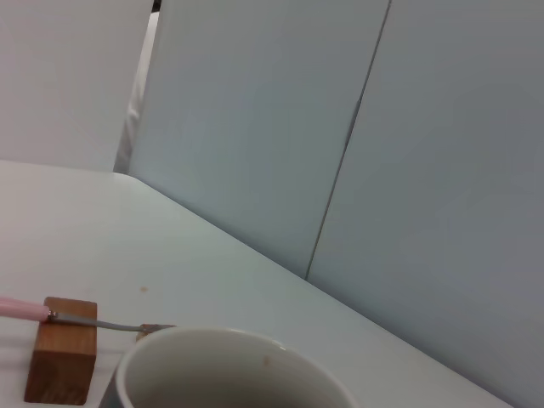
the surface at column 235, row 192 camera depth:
66.8 cm.
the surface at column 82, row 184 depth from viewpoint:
69.9 cm.
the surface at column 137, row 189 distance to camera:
76.5 cm.
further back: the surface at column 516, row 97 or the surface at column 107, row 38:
The surface at column 107, row 38.
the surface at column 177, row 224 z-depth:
63.9 cm.
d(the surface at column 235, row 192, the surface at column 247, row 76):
14.9 cm.
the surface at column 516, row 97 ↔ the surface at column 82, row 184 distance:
53.8 cm.
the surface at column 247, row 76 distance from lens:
66.0 cm.
